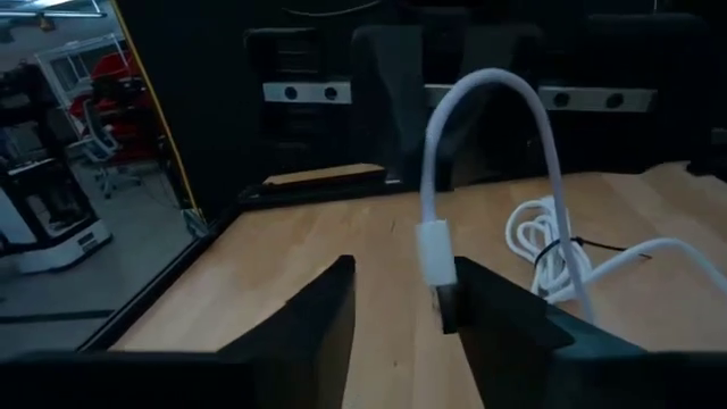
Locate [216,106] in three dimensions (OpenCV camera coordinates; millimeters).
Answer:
(-517, -352, 1265)

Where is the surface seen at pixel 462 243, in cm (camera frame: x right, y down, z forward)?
(12.0, 4.4, 45.5)

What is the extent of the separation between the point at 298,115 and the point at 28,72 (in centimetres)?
323.1

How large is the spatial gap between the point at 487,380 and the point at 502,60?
0.109 m

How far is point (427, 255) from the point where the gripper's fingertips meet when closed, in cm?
1.9

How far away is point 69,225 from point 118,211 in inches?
33.44

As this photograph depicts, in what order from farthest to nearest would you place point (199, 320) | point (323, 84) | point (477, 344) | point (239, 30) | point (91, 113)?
point (91, 113) → point (239, 30) → point (199, 320) → point (323, 84) → point (477, 344)

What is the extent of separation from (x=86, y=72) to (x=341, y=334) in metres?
4.688

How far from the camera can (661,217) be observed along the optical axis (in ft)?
1.378

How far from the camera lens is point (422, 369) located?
11.87 inches

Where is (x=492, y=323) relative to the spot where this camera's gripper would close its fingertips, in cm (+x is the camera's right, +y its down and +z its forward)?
(1.6, 0.5, -3.3)

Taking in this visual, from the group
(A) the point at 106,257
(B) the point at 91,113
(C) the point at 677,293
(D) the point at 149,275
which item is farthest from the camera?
(B) the point at 91,113

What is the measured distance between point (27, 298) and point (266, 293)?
2.873 metres

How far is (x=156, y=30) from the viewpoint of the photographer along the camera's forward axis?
3.899 ft

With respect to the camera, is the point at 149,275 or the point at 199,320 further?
the point at 149,275

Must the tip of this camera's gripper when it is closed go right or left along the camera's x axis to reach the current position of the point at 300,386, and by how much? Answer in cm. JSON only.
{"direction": "left", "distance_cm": 1.9}

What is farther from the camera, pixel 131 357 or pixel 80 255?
pixel 80 255

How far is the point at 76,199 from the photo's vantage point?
2822 millimetres

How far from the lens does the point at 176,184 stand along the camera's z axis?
2.697 metres

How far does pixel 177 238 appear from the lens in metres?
2.747

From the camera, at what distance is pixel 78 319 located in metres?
2.046

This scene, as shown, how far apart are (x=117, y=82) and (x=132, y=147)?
154.5cm

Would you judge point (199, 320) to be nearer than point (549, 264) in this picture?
No

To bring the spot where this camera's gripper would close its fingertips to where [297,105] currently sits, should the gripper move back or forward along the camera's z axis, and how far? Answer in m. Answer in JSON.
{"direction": "forward", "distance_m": 0.082}

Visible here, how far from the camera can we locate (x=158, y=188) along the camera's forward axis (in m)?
3.775

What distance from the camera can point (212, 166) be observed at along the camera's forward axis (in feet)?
4.508

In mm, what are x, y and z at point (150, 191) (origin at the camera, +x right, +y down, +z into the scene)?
(-2298, -178, 3896)
